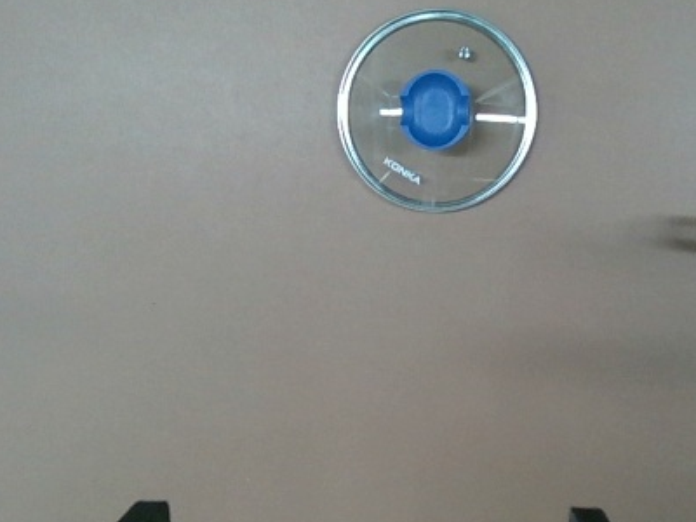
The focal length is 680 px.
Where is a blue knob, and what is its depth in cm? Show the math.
Position in the image: (435, 100)
Edge pixels: (435, 70), (435, 148)
Apparent size = 148 - 70 = 78 px
Actual size: about 6.1 cm
Distance = focal length * actual size / apparent size = 680 * 6.1 / 78 = 53.2 cm
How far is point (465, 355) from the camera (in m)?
0.630
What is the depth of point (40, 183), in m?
0.617
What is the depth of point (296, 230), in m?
0.615
